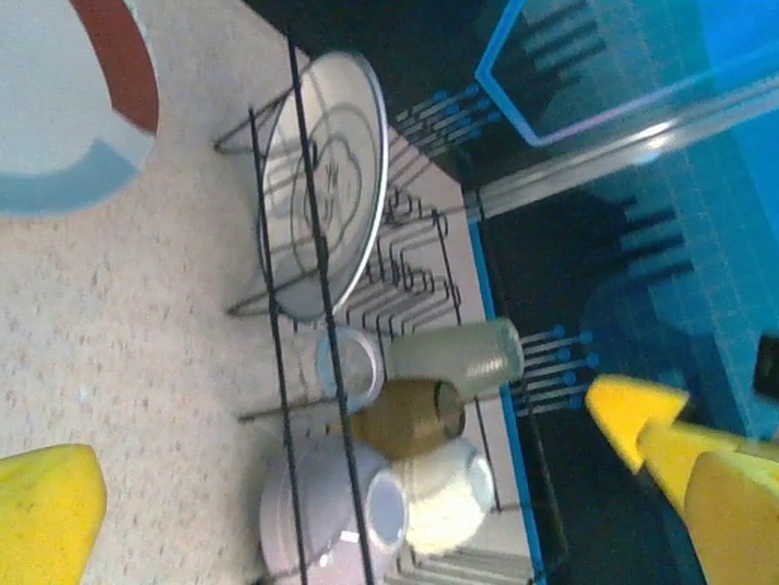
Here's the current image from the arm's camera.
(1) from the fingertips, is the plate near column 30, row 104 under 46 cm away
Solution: yes
